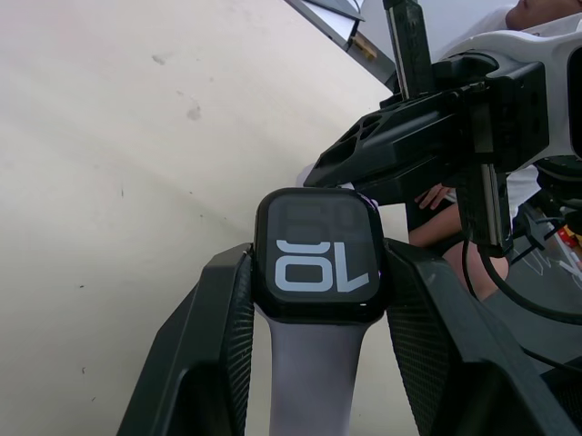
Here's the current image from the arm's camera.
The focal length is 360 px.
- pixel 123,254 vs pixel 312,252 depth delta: 6.3 centimeters.
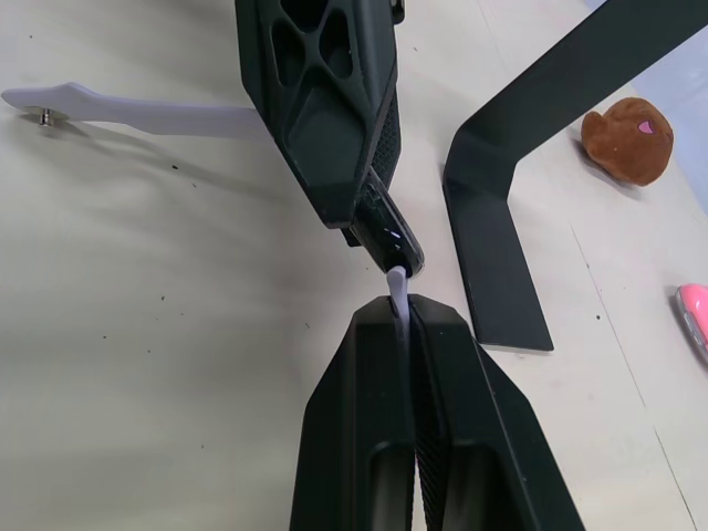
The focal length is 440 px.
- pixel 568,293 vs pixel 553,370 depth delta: 4.3 centimeters.
